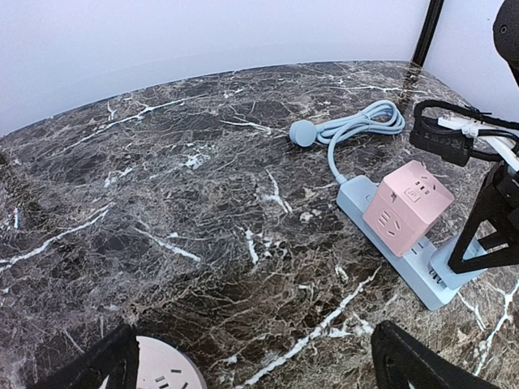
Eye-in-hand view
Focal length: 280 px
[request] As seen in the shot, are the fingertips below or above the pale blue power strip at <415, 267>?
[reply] below
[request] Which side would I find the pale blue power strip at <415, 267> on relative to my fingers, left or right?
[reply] right
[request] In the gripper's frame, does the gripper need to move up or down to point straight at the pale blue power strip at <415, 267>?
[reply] down
